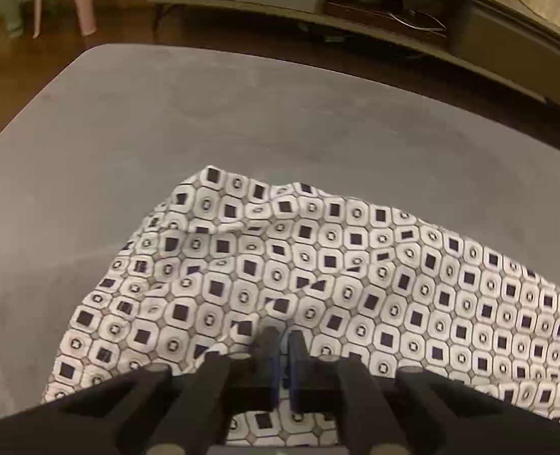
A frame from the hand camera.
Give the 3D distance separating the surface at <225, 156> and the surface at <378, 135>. 4.5 inches.
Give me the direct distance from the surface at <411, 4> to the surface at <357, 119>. 52.1 inches.
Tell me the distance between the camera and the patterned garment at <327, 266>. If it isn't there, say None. 6.9 inches.
